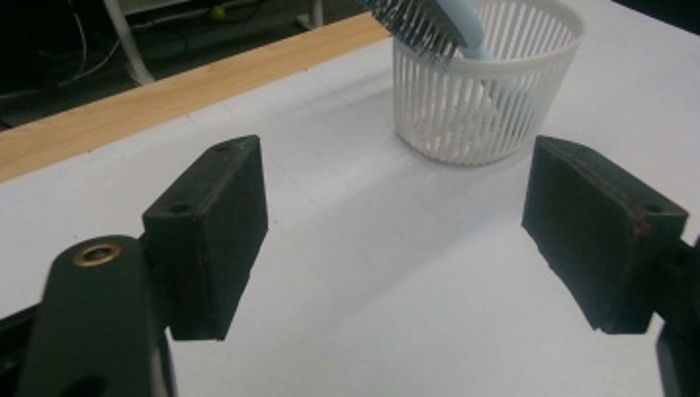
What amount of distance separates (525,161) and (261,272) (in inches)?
8.61

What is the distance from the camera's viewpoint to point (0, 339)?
0.066 meters

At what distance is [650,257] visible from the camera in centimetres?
7.3

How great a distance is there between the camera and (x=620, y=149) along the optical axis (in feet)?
1.115

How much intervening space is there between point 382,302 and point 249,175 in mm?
169

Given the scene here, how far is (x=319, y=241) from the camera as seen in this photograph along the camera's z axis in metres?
0.280

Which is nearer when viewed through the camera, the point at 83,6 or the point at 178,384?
the point at 178,384

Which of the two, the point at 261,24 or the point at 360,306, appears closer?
the point at 360,306

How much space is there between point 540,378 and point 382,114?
0.788ft

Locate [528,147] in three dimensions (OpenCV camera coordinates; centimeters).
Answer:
(14.8, -4.2, 34.2)

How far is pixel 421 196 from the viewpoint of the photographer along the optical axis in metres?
0.306

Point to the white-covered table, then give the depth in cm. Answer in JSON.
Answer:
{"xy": [372, 282], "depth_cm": 25.8}

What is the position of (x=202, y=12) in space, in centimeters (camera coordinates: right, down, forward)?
(-66.8, -84.5, 195.6)

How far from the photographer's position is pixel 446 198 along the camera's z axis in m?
0.304

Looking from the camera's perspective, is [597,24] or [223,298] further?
[597,24]

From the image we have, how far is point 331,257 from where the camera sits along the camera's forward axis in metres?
0.271

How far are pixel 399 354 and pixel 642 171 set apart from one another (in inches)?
9.82

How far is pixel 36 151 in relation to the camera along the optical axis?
37.3cm
